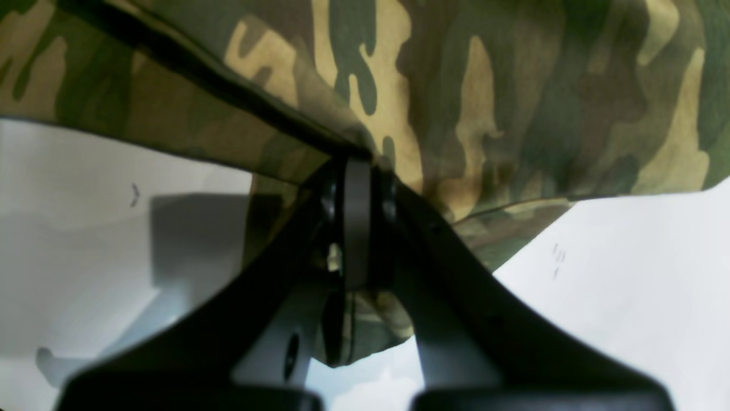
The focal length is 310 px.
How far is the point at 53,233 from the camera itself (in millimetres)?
94

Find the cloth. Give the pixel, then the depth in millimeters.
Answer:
[485,104], 119 millimeters

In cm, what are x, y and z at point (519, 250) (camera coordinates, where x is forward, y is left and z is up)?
(13.7, -6.7, -1.9)

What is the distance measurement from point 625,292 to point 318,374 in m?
0.16

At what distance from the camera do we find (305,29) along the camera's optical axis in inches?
3.90

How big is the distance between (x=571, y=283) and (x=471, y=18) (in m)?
0.13

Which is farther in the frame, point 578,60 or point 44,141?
point 578,60

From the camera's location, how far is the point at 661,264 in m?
0.17

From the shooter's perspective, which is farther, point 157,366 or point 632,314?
point 632,314

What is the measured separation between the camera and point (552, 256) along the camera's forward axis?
0.473 feet

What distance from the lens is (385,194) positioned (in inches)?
3.63

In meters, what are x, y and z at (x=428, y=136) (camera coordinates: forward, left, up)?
(0.119, -0.024, 0.026)

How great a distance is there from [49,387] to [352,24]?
0.520ft

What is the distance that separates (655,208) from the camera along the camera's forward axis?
0.514 feet

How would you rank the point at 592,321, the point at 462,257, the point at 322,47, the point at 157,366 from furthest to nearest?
1. the point at 592,321
2. the point at 322,47
3. the point at 462,257
4. the point at 157,366

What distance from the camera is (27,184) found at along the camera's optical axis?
89mm

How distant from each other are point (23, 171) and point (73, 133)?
18 mm

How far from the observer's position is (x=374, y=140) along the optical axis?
0.362ft
